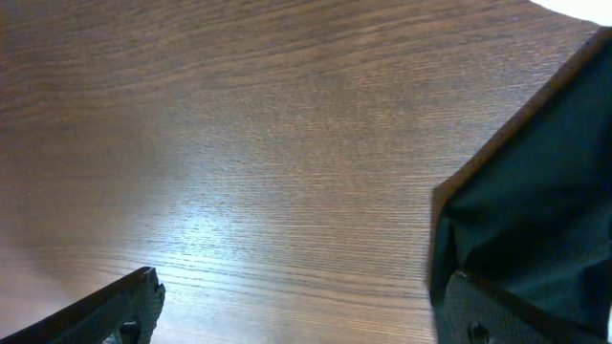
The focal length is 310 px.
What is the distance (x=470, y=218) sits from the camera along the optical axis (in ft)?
0.546

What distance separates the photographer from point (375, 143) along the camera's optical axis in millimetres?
176

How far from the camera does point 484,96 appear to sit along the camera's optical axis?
149 millimetres

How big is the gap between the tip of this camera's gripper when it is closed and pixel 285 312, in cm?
18.7

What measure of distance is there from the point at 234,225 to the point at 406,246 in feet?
0.408

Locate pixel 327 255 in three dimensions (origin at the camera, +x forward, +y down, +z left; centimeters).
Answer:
(22.0, 6.0, -1.7)

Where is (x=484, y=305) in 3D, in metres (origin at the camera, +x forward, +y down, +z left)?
(0.077, 0.034, -0.045)

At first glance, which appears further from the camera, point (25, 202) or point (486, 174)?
point (25, 202)

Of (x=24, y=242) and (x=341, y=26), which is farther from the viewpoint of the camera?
(x=24, y=242)

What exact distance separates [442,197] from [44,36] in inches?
11.35

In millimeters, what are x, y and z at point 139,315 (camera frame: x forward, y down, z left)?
(83, 39, 45)

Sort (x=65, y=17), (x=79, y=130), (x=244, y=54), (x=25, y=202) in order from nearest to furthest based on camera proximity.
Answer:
1. (x=244, y=54)
2. (x=65, y=17)
3. (x=79, y=130)
4. (x=25, y=202)

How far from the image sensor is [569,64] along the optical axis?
133mm

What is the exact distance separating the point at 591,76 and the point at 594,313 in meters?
0.122

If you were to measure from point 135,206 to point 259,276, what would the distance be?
0.401ft

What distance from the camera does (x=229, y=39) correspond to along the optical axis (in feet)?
0.581

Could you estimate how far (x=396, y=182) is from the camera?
181mm

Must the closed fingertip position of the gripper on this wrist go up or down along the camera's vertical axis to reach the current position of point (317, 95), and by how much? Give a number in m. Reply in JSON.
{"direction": "up", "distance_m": 0.078}

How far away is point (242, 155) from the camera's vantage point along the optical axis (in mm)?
207

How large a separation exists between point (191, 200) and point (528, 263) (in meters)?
0.220

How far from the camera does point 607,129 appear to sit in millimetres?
134

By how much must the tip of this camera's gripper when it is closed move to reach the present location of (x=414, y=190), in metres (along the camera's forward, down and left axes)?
(0.085, -0.024, -0.065)

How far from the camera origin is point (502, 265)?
0.164 m

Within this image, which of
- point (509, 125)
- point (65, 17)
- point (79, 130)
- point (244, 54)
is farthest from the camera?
point (79, 130)

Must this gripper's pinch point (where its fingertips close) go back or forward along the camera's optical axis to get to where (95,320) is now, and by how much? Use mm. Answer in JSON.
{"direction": "back", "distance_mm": 28}

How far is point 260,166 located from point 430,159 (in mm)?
105
